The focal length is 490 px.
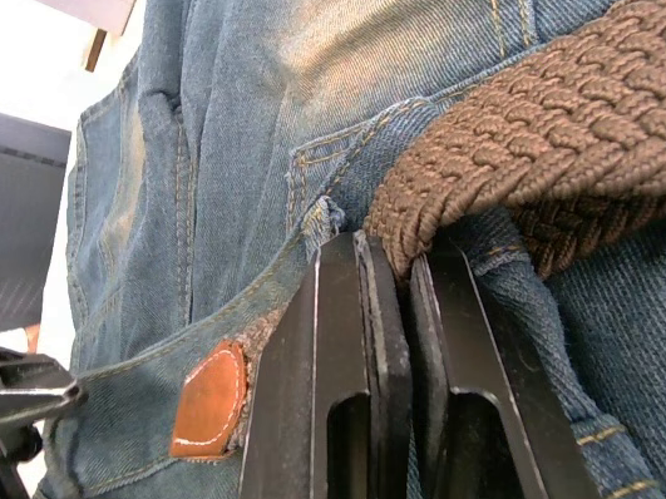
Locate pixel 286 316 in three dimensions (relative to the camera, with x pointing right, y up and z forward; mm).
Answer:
(-7, -9, 71)

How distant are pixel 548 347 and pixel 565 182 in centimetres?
2.8

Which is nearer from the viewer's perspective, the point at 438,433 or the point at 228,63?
the point at 438,433

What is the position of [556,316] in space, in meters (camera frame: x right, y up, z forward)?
(0.036, -0.011, 0.078)

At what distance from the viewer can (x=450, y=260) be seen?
0.237 ft

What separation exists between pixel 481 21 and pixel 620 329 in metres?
0.073

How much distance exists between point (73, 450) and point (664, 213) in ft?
0.722

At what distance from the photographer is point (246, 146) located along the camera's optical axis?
0.194 metres

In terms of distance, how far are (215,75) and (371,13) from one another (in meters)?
0.106

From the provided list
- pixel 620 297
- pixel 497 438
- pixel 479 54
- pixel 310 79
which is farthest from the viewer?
pixel 310 79

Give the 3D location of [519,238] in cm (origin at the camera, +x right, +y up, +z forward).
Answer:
(3.1, 0.2, 8.0)

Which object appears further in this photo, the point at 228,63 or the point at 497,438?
the point at 228,63

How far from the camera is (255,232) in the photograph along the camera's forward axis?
0.170m

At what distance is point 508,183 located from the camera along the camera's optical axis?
6.6 centimetres

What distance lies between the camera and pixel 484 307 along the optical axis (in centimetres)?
6.6

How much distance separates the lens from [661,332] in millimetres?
74

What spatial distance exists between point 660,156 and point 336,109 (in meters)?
0.101

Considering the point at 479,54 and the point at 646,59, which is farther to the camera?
the point at 479,54

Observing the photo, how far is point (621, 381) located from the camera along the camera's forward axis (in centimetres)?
7.7

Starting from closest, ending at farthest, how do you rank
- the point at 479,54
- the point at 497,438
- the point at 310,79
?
the point at 497,438 < the point at 479,54 < the point at 310,79

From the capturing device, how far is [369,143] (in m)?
0.114

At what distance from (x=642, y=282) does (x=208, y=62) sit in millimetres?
218

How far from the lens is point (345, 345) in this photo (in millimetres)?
62
